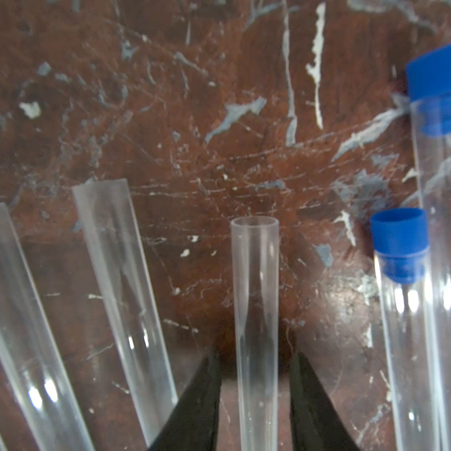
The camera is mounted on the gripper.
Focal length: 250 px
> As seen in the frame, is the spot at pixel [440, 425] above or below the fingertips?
Below.
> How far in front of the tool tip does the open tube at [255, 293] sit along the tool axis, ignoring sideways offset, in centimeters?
About 0.9 centimeters.
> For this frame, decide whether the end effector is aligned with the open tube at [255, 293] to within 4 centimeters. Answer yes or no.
Yes.
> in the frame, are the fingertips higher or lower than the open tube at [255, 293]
Lower.
